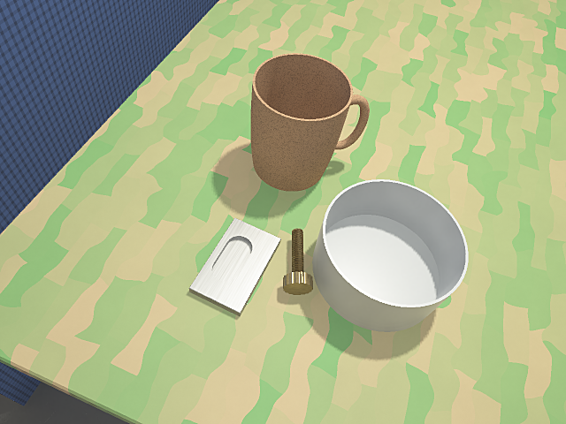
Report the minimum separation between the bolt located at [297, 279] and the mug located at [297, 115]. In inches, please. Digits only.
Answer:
2
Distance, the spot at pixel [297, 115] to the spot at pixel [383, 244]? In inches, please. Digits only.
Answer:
7
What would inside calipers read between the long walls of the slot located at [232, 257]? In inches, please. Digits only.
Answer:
1
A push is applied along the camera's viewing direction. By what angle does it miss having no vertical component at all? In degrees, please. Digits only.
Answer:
55
